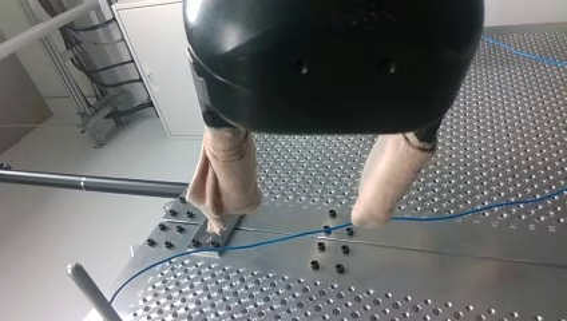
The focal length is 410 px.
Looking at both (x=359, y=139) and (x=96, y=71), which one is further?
(x=96, y=71)

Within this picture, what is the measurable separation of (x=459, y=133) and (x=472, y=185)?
0.129 m

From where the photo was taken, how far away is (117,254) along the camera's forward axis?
1.656 m

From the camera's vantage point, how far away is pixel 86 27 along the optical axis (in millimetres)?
2110

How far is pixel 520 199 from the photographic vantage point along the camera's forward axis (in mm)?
511

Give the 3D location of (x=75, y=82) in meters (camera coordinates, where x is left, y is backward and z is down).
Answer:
(1.148, -2.204, -0.491)

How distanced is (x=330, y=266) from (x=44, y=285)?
60.34 inches

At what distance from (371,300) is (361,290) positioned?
0.051 feet

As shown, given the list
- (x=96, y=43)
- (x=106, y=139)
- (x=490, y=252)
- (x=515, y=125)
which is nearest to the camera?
(x=490, y=252)

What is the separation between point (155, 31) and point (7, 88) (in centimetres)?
127.2

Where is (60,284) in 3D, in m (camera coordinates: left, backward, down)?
(0.884, -1.587, 0.432)

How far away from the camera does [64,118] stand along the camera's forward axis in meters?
2.621

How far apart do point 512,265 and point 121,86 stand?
233.8 centimetres

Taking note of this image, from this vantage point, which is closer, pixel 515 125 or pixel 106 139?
pixel 515 125

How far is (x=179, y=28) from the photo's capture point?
5.684 feet

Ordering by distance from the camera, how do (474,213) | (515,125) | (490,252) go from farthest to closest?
(515,125) → (474,213) → (490,252)

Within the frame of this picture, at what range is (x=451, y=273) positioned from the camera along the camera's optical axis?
446mm

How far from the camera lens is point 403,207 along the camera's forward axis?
1.774 ft

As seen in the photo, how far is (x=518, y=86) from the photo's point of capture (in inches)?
28.73

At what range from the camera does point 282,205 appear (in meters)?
0.587

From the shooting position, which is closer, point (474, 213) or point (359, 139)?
point (474, 213)

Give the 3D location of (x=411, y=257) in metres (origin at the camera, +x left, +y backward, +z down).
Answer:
(-0.143, -0.472, 0.098)

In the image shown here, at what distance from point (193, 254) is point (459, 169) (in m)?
0.389
